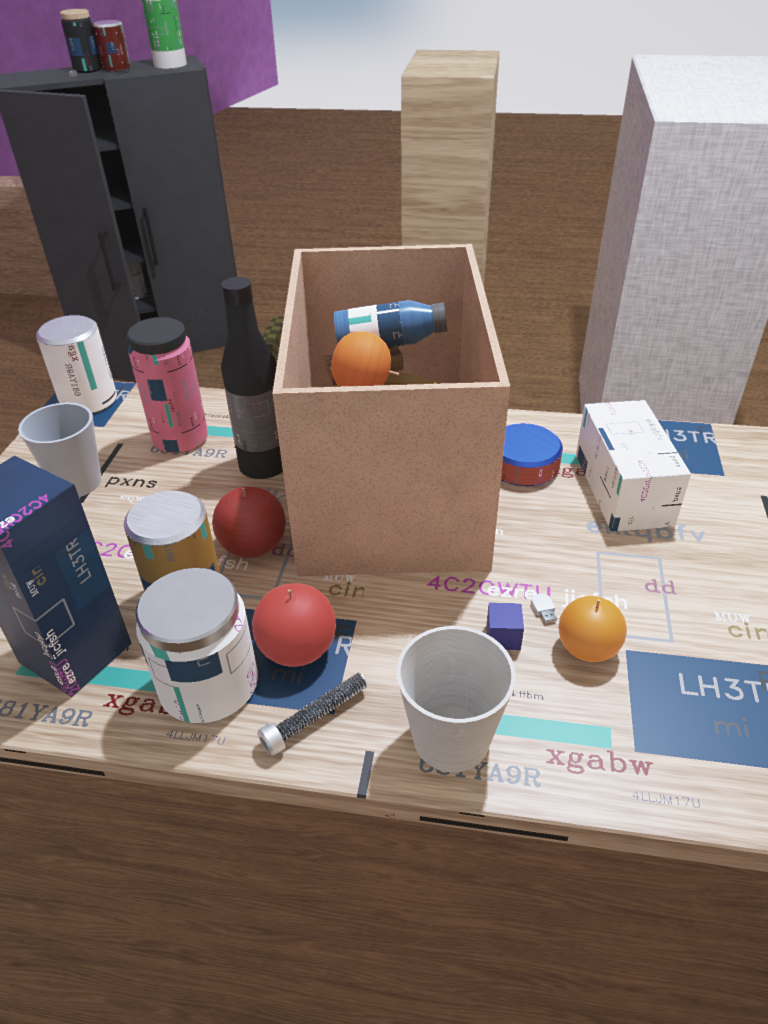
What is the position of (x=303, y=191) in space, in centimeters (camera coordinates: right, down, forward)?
(-38.4, -153.0, 373.8)

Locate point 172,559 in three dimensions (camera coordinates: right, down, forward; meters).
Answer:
(-0.189, 0.043, 0.701)

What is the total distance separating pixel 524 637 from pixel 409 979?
0.731m

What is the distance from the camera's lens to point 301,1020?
1.133 m

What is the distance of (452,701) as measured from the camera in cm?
67.2

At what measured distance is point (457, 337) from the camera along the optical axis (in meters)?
0.954

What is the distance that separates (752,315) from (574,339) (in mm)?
980

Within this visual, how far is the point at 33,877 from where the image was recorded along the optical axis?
1.297 meters

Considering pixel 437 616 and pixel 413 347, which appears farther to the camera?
pixel 413 347

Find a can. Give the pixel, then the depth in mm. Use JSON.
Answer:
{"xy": [530, 455], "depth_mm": 891}

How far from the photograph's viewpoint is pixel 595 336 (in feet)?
6.840

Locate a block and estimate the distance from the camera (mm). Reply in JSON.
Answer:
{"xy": [506, 624], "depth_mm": 709}

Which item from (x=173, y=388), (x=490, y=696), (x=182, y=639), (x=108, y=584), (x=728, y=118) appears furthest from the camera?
(x=728, y=118)

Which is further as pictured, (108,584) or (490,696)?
(108,584)

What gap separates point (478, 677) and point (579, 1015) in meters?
0.791

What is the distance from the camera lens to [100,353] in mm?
1005

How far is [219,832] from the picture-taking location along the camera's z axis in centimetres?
134.9

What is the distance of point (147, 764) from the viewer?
644mm

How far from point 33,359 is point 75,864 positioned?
1.797 m
